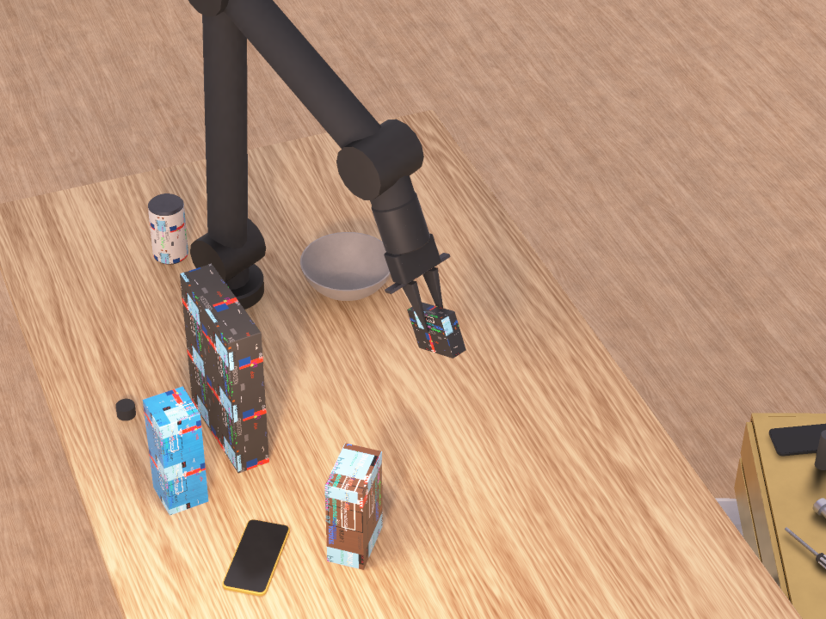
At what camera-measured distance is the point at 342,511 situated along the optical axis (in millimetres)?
2645

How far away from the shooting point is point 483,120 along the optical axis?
5.32 meters

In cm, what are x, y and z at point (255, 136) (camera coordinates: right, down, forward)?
(-47.0, -51.7, 524.2)

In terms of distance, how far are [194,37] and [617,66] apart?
4.448ft

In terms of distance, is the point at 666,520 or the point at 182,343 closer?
the point at 666,520

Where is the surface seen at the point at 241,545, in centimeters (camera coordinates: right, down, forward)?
(-26.8, 36.8, 274.3)

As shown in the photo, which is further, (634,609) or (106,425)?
(106,425)

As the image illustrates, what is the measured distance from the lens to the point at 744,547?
2761mm

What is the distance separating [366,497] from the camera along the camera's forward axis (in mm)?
2634

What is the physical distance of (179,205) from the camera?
3.22 meters

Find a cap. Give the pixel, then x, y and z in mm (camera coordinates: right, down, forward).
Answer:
(126, 409), at (-482, 168, 2954)

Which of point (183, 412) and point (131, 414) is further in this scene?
point (131, 414)

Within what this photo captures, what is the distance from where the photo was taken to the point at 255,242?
10.317 feet

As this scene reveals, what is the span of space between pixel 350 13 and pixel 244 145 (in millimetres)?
2888

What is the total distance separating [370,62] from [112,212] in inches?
89.72

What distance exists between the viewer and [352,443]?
2929 millimetres

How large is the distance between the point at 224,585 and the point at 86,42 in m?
3.30

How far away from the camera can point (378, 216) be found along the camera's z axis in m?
2.74
